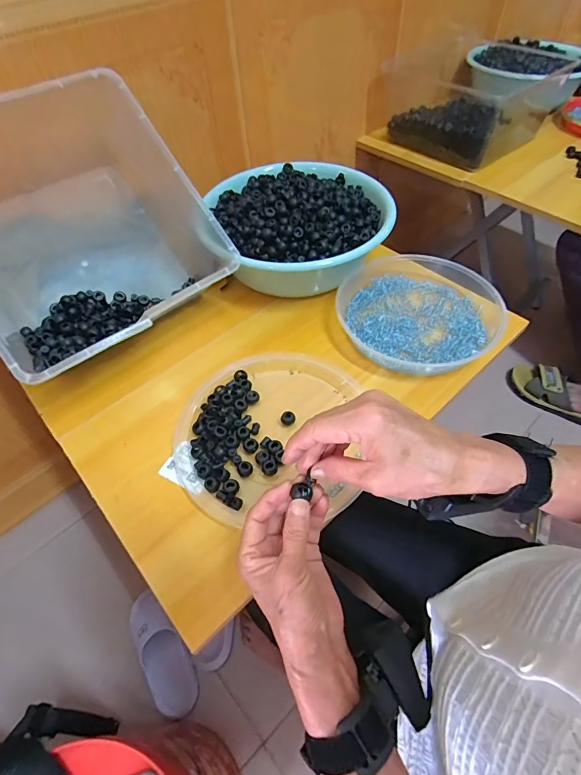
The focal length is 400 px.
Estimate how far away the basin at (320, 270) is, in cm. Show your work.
Endpoints: (204, 202), (395, 203)
Physical span ≈ 31.1 cm
Span in pixels = √((395 − 204)² + (203 − 202)²) = 191 px
Depth = focal length × physical span / span in pixels = 400 × 31.1 / 191 = 65.1 cm
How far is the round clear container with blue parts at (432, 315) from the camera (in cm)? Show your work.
Endpoints: (336, 313), (508, 313)
Physical span ≈ 25.3 cm
Span in pixels = 508 − 336 = 172 px
Depth = focal length × physical span / span in pixels = 400 × 25.3 / 172 = 58.8 cm
